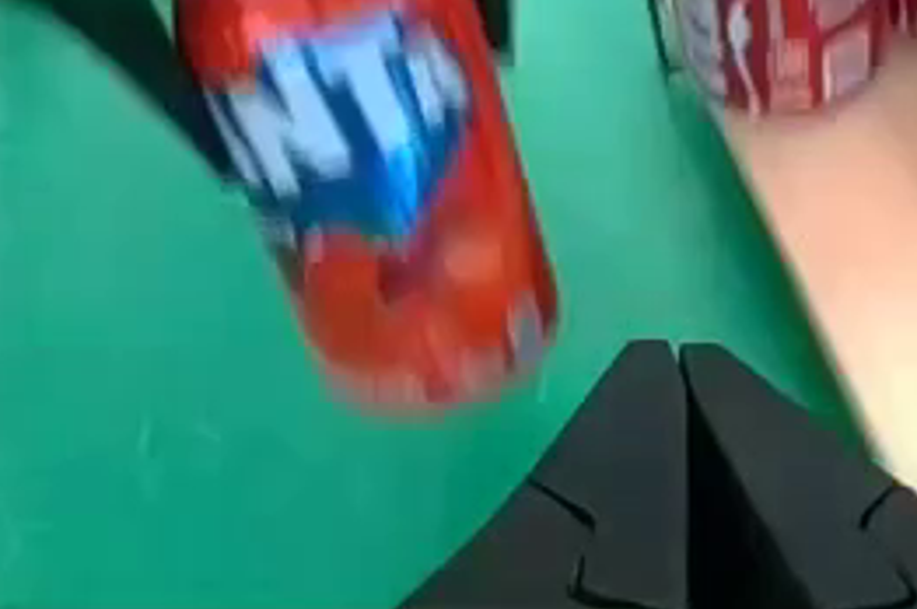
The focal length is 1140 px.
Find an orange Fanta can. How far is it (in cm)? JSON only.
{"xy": [362, 141], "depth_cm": 23.3}
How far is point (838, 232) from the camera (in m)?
0.328
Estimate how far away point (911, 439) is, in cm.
28.4
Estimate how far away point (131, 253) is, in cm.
43.6
